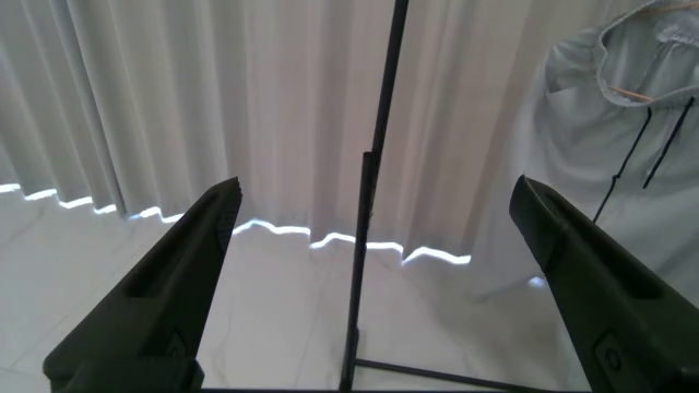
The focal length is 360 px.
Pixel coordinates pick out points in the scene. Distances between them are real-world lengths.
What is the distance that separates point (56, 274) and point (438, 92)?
5.077 feet

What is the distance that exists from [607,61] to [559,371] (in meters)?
1.01

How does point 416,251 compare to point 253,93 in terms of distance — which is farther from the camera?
point 416,251

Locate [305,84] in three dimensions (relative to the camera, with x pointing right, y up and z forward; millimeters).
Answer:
(-154, 422, 1311)

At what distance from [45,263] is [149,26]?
0.97 m

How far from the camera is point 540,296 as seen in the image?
144.7 cm

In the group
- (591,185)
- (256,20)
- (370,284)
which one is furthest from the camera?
(370,284)

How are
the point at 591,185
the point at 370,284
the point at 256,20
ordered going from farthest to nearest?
the point at 370,284, the point at 256,20, the point at 591,185

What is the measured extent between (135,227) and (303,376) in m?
1.02

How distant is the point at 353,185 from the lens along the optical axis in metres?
1.51

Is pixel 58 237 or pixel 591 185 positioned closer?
pixel 591 185

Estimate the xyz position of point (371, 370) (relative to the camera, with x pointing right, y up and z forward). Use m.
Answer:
(0.076, -0.530, 1.094)

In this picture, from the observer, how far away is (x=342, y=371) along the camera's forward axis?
1020mm

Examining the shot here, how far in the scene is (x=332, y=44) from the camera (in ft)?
4.01

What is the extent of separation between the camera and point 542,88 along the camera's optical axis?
2.275 ft

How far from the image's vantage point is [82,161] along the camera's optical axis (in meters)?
1.52

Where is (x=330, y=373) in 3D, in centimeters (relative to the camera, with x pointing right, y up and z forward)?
(-5.1, -53.2, 107.8)

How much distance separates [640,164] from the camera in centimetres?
56.4

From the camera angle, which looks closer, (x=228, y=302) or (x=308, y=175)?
(x=228, y=302)

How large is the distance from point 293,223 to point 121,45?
95.7cm

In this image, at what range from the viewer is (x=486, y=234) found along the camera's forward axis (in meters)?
0.88

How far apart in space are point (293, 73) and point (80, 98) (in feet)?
2.78

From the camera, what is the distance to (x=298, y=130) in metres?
1.41
